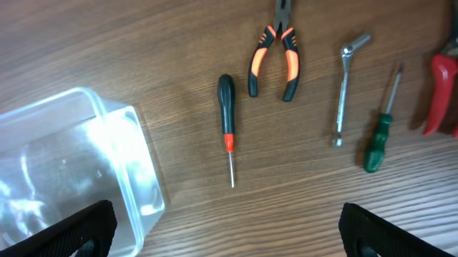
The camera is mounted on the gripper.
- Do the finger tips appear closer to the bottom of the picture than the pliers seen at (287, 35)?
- Yes.
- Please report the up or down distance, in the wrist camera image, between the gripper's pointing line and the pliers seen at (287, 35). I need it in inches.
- Move 2.2 inches up.
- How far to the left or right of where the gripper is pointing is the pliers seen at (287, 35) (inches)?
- 2.9 inches to the right to line up with the pliers seen at (287, 35).
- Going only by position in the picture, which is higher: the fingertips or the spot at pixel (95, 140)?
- In the picture, the spot at pixel (95, 140) appears higher than the fingertips.
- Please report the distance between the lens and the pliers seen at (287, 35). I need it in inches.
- Roughly 11.2 inches from the viewpoint.
